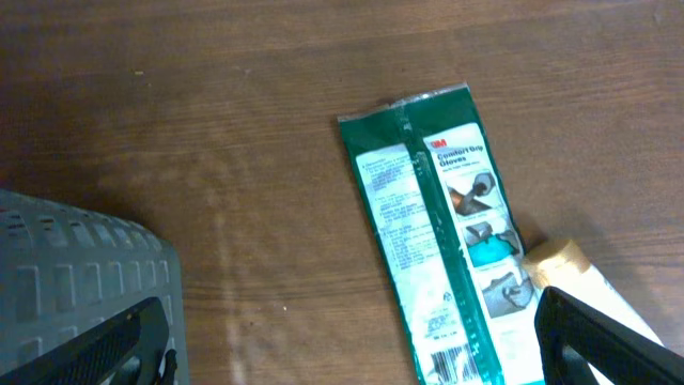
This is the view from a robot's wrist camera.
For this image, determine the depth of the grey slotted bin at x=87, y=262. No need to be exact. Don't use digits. Twenty-two centimetres.
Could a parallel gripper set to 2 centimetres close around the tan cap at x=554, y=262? No.
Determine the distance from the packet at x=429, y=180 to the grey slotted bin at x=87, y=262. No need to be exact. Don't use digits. Twenty-eight centimetres.
